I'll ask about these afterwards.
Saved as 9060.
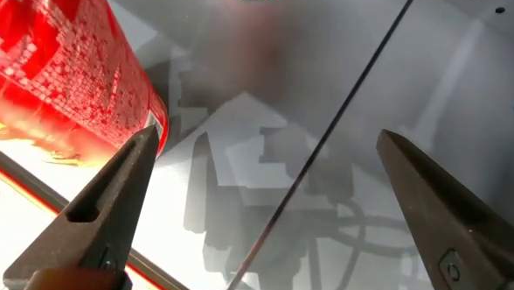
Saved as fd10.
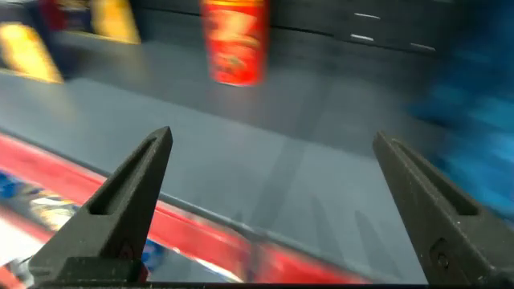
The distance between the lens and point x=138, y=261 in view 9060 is 16.1 cm.
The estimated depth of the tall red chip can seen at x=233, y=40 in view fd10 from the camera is 29.6 cm.
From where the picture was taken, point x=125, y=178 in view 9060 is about 8.7 cm away.
